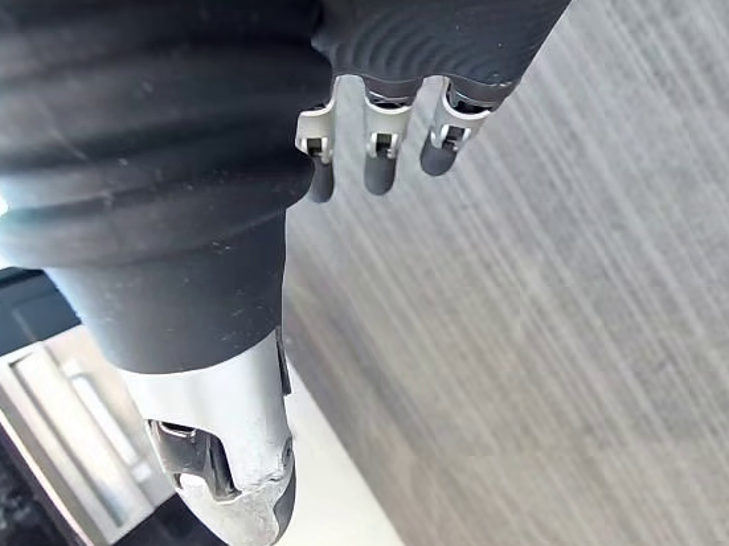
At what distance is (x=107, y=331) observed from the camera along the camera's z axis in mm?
60

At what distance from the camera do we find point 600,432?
0.658 m

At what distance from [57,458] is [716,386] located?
0.851m

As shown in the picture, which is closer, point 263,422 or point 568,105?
point 263,422

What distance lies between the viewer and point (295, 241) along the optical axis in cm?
90.7

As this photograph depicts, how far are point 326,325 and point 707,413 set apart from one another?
2.269 ft

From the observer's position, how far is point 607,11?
1.464 ft

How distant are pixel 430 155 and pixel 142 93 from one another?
0.574 feet

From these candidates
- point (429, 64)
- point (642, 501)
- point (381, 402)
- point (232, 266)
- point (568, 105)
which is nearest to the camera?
point (232, 266)

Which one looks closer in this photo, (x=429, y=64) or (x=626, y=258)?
(x=429, y=64)

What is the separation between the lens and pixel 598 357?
1.990 feet

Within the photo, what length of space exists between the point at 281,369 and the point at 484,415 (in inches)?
31.05

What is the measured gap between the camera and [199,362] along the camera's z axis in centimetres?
6.4

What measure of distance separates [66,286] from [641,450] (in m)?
0.782

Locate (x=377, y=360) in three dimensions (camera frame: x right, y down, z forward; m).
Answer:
(0.029, 0.199, 0.911)

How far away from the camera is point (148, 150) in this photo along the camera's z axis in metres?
0.046

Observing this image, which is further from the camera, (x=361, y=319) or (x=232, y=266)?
(x=361, y=319)

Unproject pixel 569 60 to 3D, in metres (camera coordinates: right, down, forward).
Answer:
(0.234, -0.244, 0.483)

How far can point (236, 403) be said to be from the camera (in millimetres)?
72

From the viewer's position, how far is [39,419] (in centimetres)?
50.1

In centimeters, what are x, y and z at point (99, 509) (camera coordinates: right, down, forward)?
(-35.0, 31.4, 50.5)

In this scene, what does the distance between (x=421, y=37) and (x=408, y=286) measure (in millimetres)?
682

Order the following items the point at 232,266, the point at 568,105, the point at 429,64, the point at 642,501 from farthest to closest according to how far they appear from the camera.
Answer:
the point at 642,501 > the point at 568,105 > the point at 429,64 > the point at 232,266
